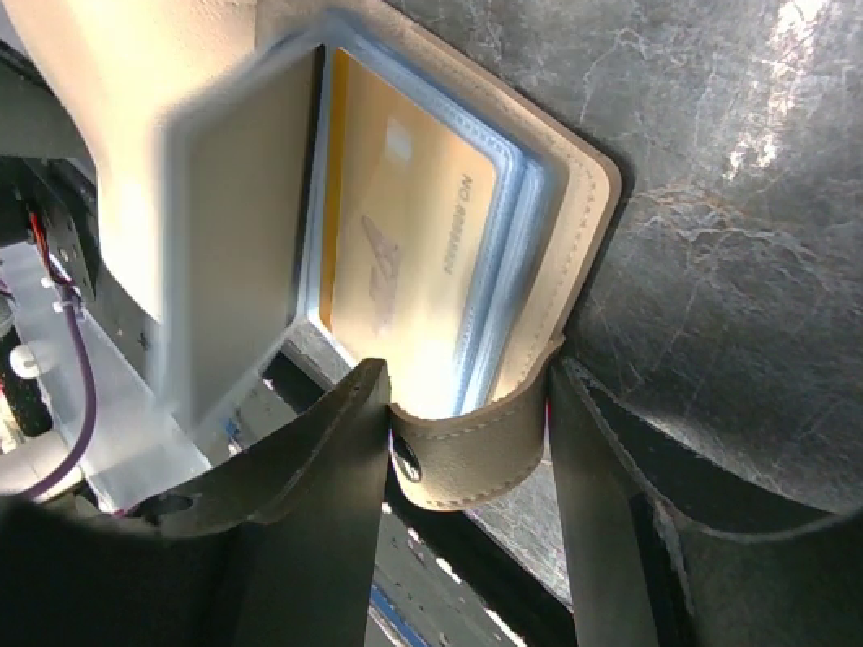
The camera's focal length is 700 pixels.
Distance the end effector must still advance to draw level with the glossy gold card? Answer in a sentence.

The axial distance from the jaws to the glossy gold card is 35mm.

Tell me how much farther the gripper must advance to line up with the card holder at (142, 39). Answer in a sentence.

Projected onto the approach axis, the distance from the fingertips to the card holder at (142, 39) comes to 52mm.

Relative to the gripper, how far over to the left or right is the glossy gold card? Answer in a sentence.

Compared with the fingertips, the glossy gold card sits off to the side by 13mm to the left.

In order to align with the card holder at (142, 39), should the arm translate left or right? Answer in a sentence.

To center on the card holder at (142, 39), the arm must translate left.

